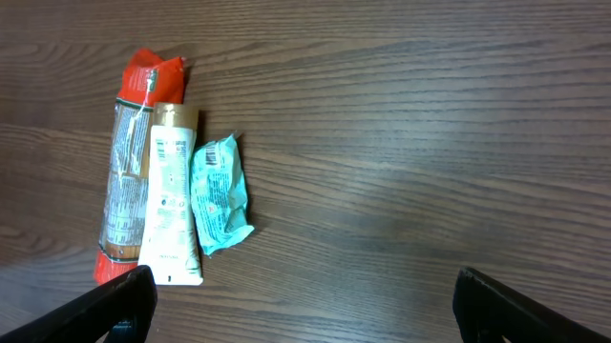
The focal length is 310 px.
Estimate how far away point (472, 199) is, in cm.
28.4
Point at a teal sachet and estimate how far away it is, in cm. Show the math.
Pixel: (220, 191)
Opposite edges: (209, 142), (228, 247)
Span in pixels = √((228 - 209)² + (247 - 142)²) = 107 px
True span ≈ 11.5 cm
Distance = focal length × true span / span in pixels = 310 × 11.5 / 107 = 33.3 cm
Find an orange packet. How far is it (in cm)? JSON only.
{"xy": [129, 163], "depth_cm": 35.5}
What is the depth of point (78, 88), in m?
0.435
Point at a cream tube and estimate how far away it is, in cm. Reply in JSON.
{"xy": [172, 194], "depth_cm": 34.0}
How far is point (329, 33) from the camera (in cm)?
32.3
